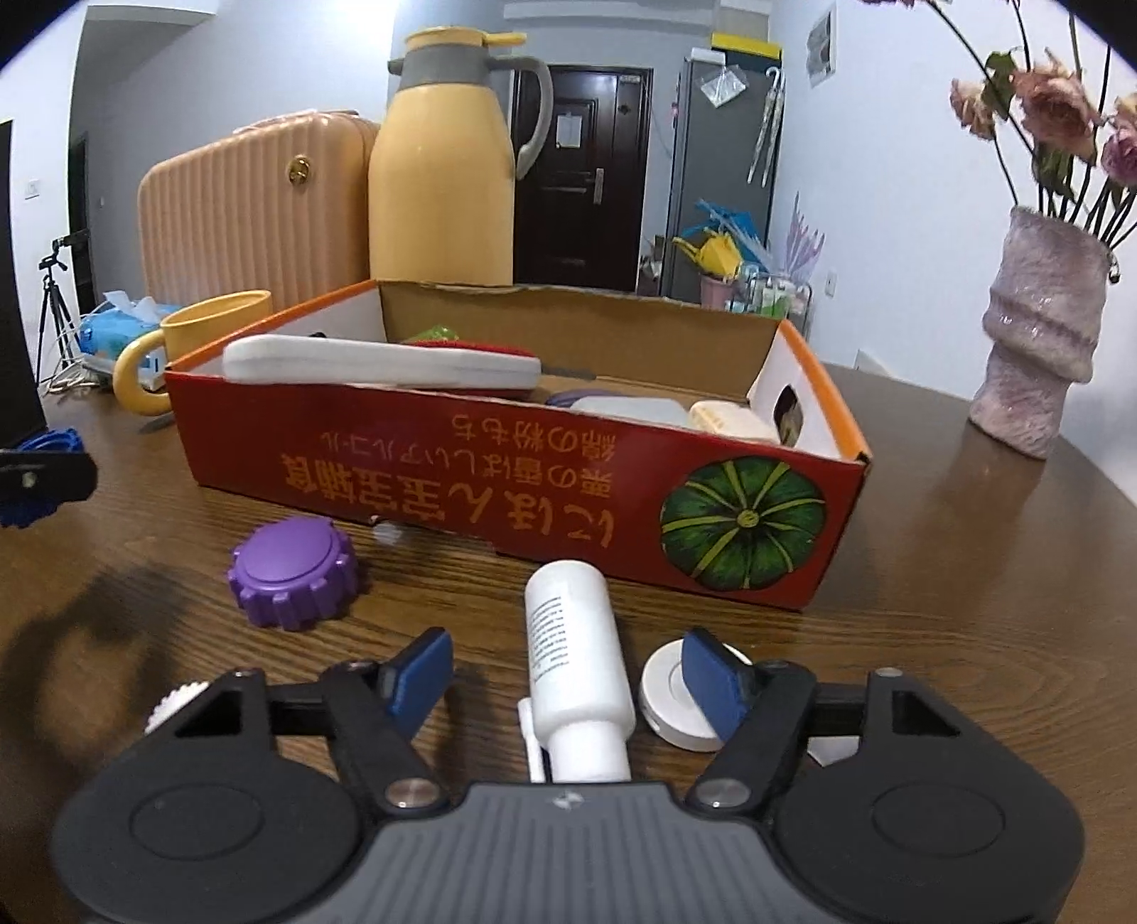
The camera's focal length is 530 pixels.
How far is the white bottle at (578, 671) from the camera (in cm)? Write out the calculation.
Physical size ≈ 2.6 cm
Edge pixels: (530, 677), (624, 667)
Size in the image = √((624 - 530)² + (677 - 667)²) = 95 px
Depth = focal length × physical size / size in the image = 530 × 2.6 / 95 = 14.5 cm
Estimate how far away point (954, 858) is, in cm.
3.6
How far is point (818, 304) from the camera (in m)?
1.638
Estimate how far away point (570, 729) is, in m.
0.127
